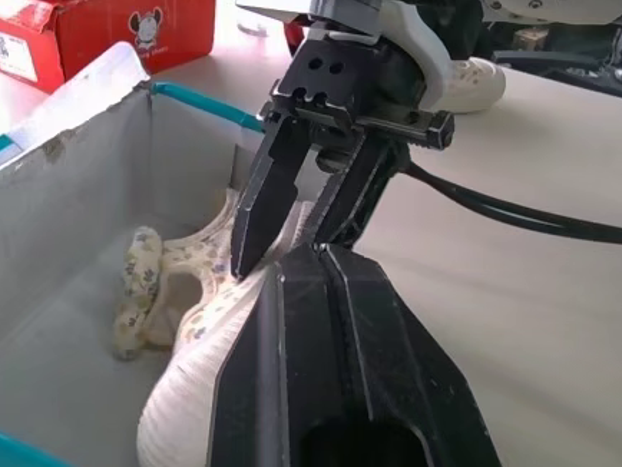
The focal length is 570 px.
Compute the depth of point (x=129, y=148) in camera coordinates. Roughly is fine.

About 300 millimeters.

Which is farther from the spot the photo was taken from, point (x=250, y=159) or point (x=341, y=260)?

Point (x=250, y=159) lies farther out.

Which has more distance from the camera: point (x=512, y=384) or point (x=5, y=16)?

Farther: point (x=5, y=16)

checking depth order, point (x=135, y=238) or point (x=347, y=30) nearer the camera?

I'd say point (x=347, y=30).

Using depth, how far is point (x=512, y=384) from point (x=341, y=260)? Roughly is fine.

It's about 237 millimeters.

